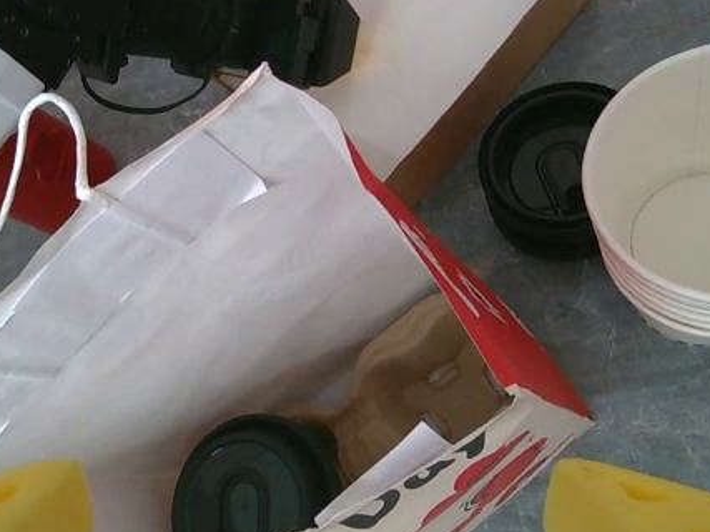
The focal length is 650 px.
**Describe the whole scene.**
An open red-and-white paper bag lies on a grey surface with a brown molded cup carrier and a dark lid inside it. To its right are a black lid and a stack of white paper cups. A red object and black equipment are partly visible at the upper left, and yellow gripper tips show at the bottom.

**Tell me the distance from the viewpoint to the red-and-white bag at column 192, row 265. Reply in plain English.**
Around 24.2 centimeters.

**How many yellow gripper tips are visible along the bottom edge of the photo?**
There are two yellow gripper tips.

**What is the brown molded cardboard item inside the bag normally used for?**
It is normally used for holding and carrying drink cups.

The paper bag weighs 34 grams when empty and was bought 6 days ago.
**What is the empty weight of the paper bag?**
34 grams

